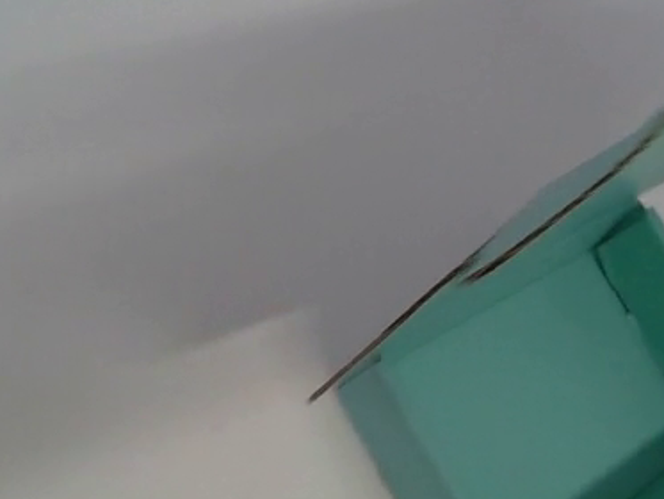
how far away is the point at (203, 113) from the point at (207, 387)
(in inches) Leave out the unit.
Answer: 4.3
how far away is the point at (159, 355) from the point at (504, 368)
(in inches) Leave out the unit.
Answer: 5.4
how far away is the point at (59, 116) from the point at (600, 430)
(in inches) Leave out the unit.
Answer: 9.7
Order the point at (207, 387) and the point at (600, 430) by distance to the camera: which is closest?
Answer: point at (207, 387)
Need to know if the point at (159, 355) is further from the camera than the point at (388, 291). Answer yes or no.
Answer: No
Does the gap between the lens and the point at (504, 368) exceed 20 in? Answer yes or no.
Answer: No
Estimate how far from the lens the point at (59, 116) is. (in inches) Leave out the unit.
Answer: 10.3
